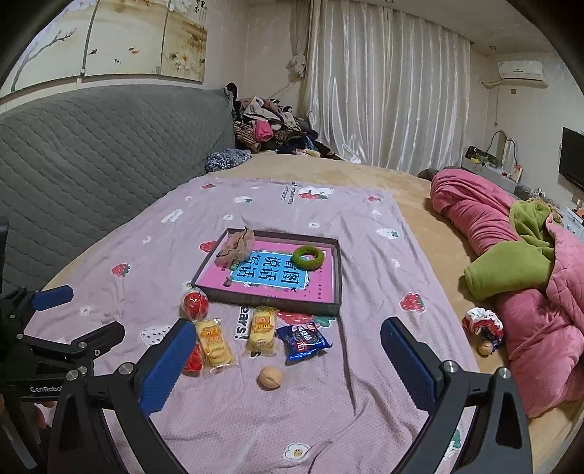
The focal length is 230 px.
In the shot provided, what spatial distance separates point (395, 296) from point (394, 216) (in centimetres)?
43.5

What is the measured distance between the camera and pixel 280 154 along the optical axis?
167.3cm

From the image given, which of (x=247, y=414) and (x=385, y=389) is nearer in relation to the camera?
(x=247, y=414)

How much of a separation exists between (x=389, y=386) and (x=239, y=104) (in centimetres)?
234.1

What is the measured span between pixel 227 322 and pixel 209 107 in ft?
4.936

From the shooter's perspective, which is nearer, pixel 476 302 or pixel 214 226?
pixel 476 302

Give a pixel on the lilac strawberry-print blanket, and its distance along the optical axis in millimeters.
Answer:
(365,233), 644 millimeters

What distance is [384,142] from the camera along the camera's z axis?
226.9cm

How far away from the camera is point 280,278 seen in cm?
48.8

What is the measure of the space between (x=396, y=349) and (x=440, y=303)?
0.446 m

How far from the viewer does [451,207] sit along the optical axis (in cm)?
74.6

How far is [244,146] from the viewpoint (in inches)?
67.38

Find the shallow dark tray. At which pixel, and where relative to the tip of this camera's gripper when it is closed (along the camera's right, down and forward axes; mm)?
(338, 277), offset (104, 13, 352)

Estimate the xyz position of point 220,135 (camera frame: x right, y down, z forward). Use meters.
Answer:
(-0.503, -0.869, 1.404)

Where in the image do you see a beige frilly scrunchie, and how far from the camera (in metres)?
(236,248), 0.505 metres

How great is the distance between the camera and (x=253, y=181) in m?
1.004

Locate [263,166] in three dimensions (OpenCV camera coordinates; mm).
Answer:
(-165, -556, 1321)

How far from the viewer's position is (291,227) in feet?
2.141

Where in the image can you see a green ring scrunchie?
(308,258)

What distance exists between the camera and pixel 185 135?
1.037m

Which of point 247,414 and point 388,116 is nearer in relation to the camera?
point 247,414
